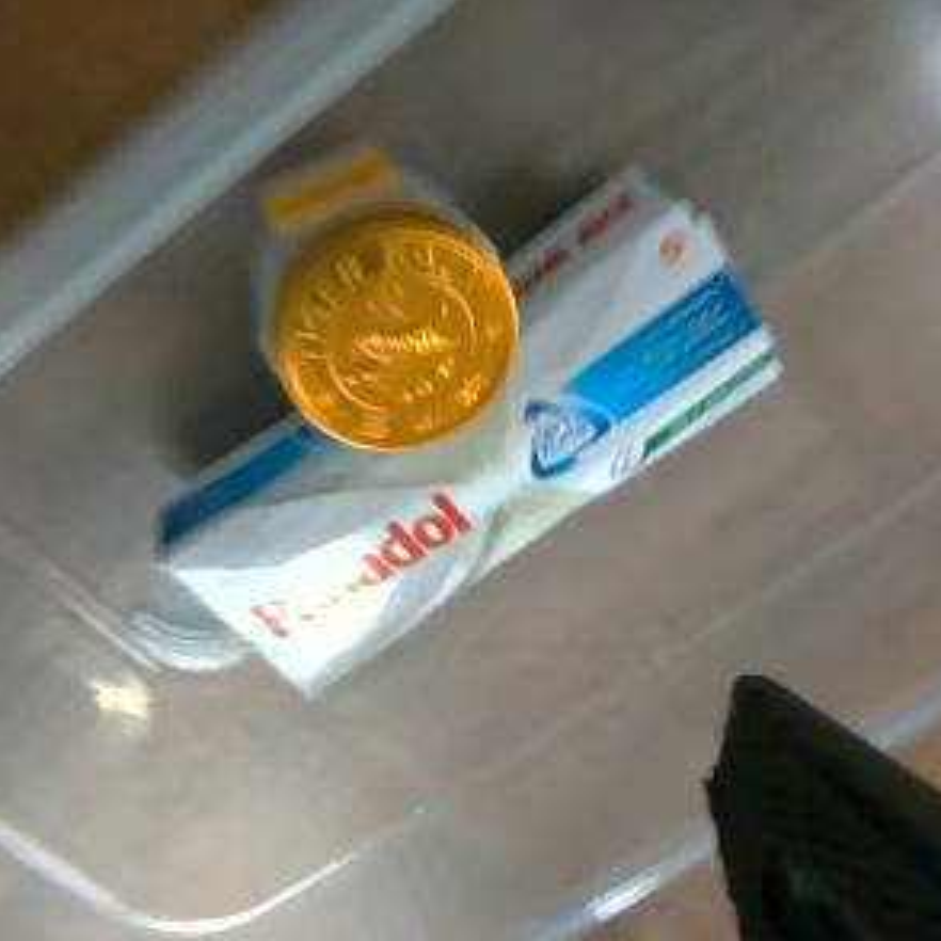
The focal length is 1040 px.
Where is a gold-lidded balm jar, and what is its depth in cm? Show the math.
Pixel: (392, 328)
Edges: (263, 345), (497, 258)
Size in pixels = √((497 − 263)² + (345 − 258)²) = 250 px
Actual size ≈ 3.9 cm
Depth = focal length × actual size / size in pixels = 1040 × 3.9 / 250 = 16.2 cm
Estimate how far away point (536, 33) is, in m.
0.203
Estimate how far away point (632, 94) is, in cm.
21.0
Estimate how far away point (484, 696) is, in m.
0.277
